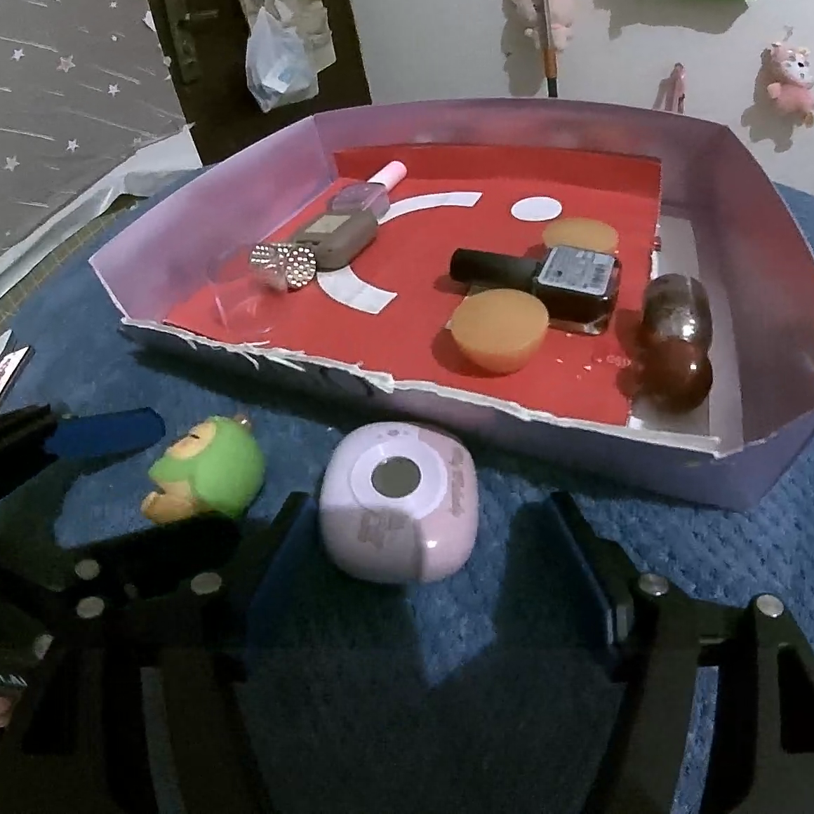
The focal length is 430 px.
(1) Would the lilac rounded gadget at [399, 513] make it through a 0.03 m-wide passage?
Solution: No
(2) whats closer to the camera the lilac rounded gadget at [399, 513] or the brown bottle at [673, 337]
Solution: I'd say the lilac rounded gadget.
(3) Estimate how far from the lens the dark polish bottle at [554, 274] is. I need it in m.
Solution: Depth: 0.166 m.
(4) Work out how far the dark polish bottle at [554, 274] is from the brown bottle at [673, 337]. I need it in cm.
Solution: It's about 5.5 cm.
